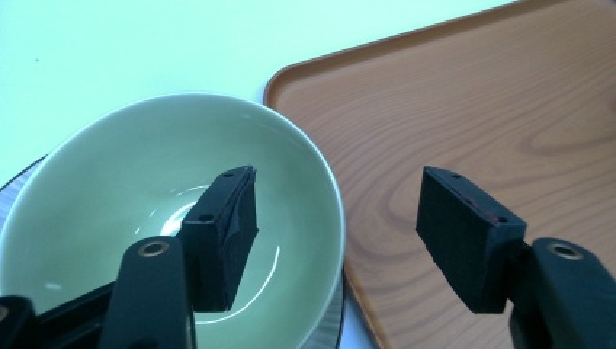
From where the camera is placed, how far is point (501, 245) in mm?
71

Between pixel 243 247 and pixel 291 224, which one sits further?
pixel 291 224

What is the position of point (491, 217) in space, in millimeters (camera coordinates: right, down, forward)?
(43, 10, 73)

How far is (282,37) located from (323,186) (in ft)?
0.541

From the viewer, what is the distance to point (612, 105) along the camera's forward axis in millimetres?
259

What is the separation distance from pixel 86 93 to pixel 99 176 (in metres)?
0.109

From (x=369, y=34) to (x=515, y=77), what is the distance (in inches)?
4.97

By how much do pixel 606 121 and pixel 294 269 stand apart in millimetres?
280

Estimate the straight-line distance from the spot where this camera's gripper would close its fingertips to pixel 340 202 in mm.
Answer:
14

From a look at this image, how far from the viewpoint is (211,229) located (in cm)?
7.1

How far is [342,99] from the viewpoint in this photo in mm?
231

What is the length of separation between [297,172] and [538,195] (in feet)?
0.587

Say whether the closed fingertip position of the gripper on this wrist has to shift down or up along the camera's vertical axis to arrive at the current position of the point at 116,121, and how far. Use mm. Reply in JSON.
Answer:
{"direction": "up", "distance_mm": 29}

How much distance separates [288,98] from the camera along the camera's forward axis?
0.226 meters

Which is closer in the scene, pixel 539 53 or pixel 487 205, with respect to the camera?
pixel 487 205

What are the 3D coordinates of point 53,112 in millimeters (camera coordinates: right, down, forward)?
(-166, -40, 204)

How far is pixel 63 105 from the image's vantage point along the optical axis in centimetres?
20.7

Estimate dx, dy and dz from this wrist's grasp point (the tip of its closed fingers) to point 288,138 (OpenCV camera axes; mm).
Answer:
(-19, -23, 31)

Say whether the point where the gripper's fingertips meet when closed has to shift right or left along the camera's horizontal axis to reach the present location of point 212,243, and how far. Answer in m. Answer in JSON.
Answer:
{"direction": "left", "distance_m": 0.032}

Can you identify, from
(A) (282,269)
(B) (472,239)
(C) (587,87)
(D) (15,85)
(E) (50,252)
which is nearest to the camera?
(B) (472,239)

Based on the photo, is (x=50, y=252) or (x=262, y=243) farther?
(x=262, y=243)

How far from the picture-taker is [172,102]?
139 millimetres

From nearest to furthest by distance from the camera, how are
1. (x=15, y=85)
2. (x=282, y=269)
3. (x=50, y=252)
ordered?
(x=50, y=252) < (x=282, y=269) < (x=15, y=85)

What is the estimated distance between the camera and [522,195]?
214mm

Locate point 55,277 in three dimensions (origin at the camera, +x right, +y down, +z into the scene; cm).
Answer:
(-9.9, 4.1, 12.3)

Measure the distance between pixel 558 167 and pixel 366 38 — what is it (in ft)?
0.574

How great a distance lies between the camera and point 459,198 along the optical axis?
3.20 inches
